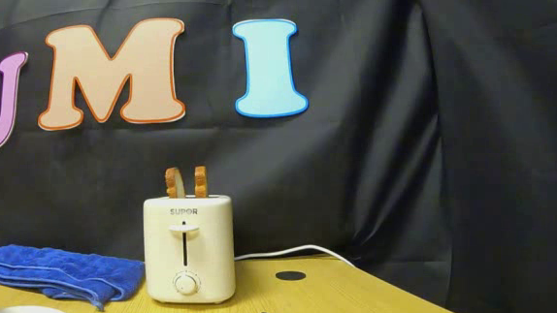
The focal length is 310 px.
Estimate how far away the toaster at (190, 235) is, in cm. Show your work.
Actual span ≈ 12.9 cm
Edges: (143, 238), (233, 234)
Apparent span = √((233 - 143)² + (238 - 234)²) = 90 px
Depth = focal length · actual span / apparent span = 310 · 12.9 / 90 = 44.4 cm
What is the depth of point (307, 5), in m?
0.756
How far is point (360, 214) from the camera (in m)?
0.684
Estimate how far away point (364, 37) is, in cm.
69.4
